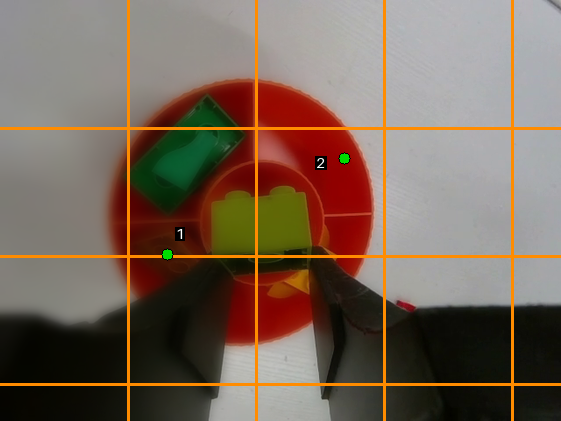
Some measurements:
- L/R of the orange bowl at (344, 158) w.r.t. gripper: right
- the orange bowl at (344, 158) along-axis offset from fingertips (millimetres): 80
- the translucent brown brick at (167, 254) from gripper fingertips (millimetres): 72
